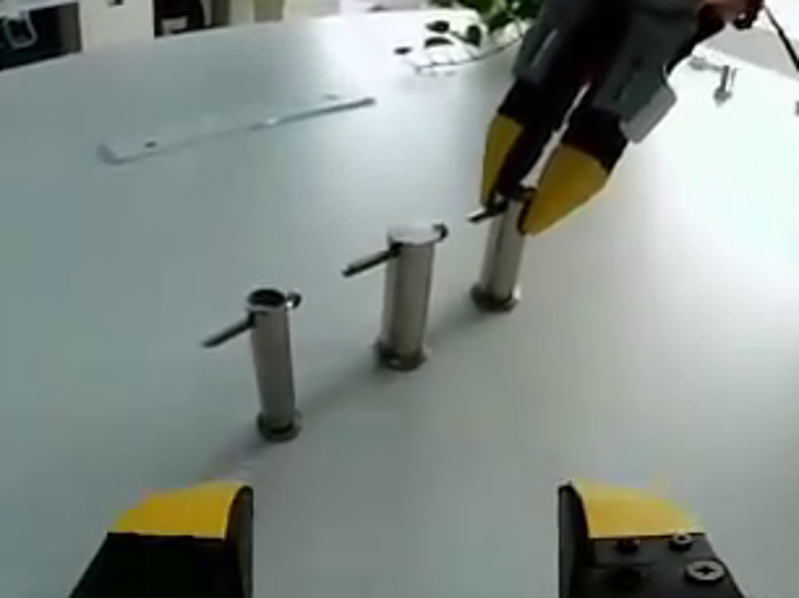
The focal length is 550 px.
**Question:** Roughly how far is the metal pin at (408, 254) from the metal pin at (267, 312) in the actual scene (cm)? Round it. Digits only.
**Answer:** 7

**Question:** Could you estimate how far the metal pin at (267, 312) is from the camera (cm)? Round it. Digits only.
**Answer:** 17

